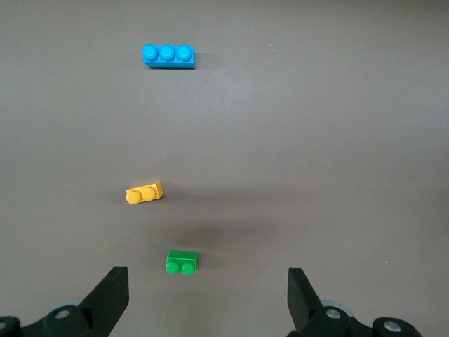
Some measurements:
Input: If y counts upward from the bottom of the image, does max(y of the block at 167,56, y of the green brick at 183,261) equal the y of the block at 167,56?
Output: Yes
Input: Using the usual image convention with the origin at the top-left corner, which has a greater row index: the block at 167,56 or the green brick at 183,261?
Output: The green brick
